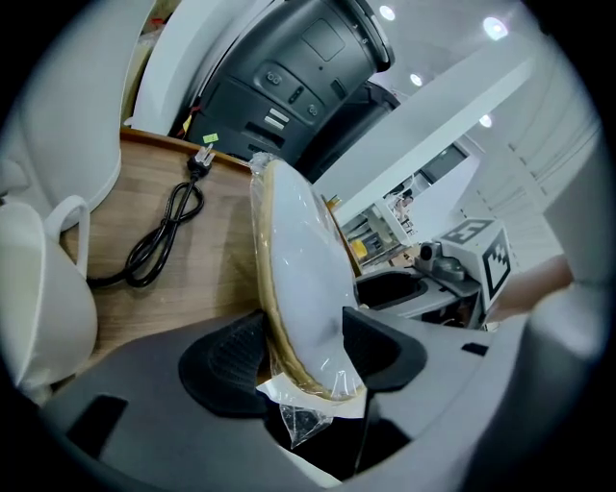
> how far is the spot at 437,183 from the spot at 353,225 in real life
roughly 499.3 centimeters
> Estimate the camera's range to the spot at 208,249.
roughly 13.4 centimeters
> Pick the nearer of the spot at 306,124 and the spot at 218,235.
the spot at 218,235
